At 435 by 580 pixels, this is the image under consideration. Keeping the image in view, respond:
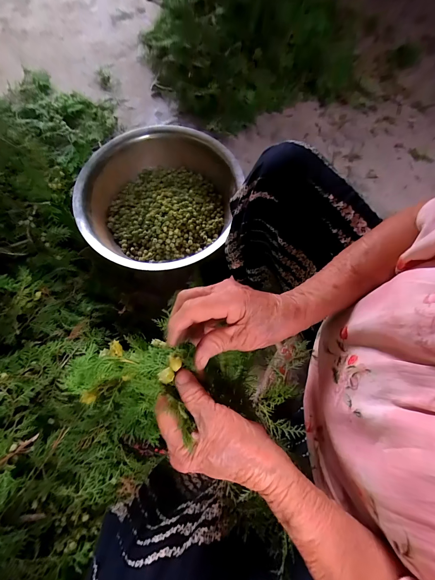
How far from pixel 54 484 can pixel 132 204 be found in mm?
713

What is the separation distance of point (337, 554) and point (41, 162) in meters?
0.826

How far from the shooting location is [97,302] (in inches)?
28.88

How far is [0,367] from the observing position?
55.3 cm

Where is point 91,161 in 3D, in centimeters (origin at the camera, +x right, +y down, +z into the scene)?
(-34.7, -35.2, 73.9)

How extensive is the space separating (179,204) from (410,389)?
715 mm

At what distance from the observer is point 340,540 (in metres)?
0.209

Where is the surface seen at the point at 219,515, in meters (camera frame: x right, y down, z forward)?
(0.002, 0.265, 0.316)

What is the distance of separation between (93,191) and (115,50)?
789mm

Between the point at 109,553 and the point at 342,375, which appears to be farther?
the point at 109,553

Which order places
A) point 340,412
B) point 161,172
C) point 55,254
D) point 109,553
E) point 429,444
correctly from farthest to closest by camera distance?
point 161,172 > point 55,254 > point 109,553 > point 340,412 > point 429,444

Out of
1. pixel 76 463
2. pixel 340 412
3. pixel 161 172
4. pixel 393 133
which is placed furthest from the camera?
pixel 393 133

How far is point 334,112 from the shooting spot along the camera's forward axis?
993 mm

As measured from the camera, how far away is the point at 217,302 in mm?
240

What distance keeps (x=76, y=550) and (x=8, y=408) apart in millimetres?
323

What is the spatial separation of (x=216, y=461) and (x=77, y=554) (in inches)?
23.06

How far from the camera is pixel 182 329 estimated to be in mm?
241

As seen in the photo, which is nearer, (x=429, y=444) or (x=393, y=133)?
(x=429, y=444)

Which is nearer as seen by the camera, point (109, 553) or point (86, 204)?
point (109, 553)

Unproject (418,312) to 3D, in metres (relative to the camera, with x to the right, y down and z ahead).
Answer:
(0.161, 0.018, 0.216)

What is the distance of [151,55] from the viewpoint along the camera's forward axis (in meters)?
1.039

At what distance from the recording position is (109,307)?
0.725 meters

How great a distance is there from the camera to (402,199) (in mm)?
915
